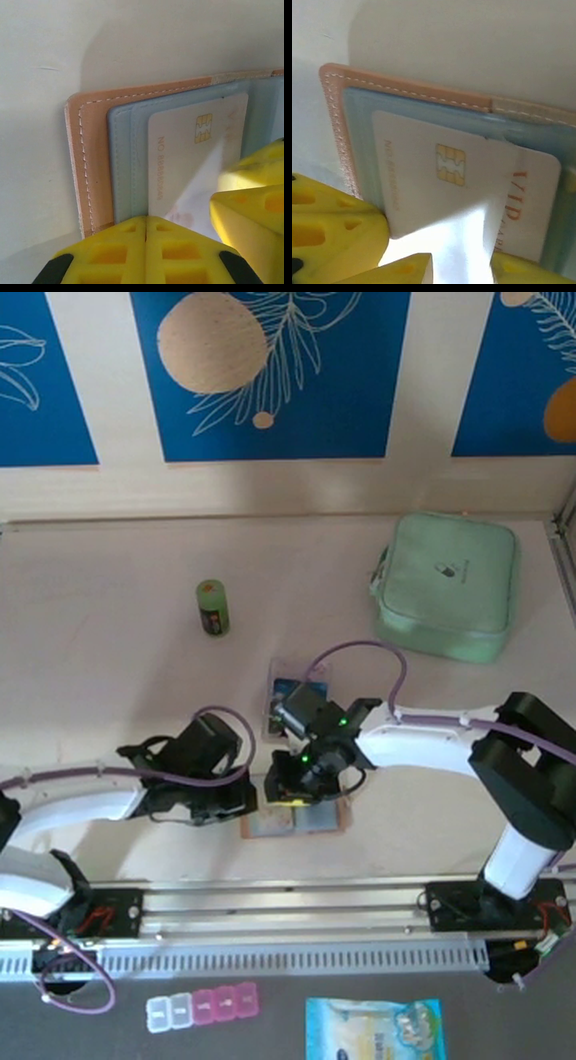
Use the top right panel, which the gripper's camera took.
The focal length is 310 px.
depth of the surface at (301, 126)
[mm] 134 millimetres
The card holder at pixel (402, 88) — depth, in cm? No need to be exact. 9 centimetres
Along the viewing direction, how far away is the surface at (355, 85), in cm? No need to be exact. 10 centimetres
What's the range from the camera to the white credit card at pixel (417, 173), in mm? 95 millimetres
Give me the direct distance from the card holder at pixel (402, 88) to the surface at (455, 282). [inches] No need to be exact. 3 inches
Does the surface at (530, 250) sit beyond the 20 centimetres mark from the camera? No
